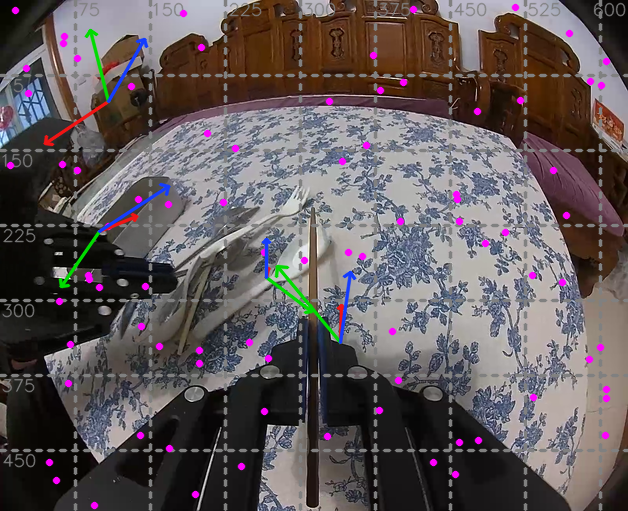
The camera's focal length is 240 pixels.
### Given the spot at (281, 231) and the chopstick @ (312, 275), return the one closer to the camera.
The chopstick @ (312, 275)

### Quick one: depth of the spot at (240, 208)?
30.2 cm

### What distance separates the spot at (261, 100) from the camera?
108.1 cm

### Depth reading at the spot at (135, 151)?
67.5 cm

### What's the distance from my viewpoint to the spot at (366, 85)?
91.2 cm

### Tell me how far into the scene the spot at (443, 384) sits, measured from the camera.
14.7 cm

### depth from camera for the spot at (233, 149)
43.2 cm

